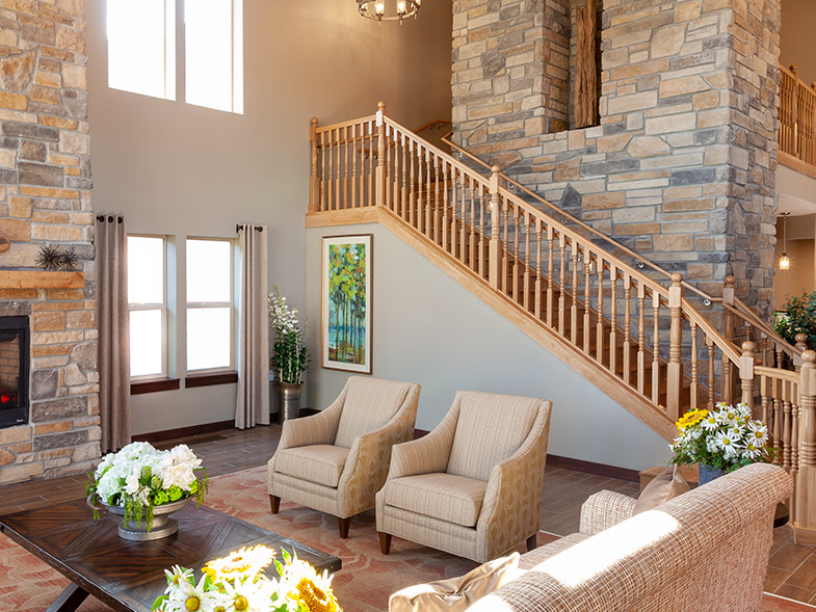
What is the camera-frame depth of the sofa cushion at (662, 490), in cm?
305.3
